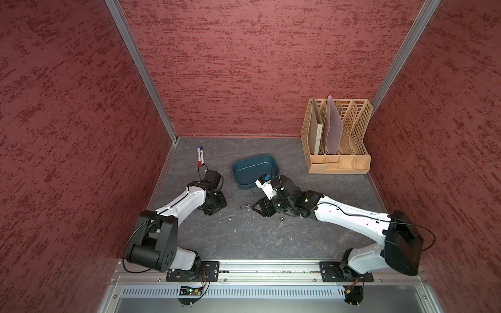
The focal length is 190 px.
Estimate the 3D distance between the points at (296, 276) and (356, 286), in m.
0.228
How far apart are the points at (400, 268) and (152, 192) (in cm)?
107.8
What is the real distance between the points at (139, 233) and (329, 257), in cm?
72.6
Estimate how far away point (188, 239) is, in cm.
84.1
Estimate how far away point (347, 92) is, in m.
1.017
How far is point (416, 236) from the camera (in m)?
0.451
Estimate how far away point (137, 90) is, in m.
0.895
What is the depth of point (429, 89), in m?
0.743
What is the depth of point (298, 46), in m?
0.833
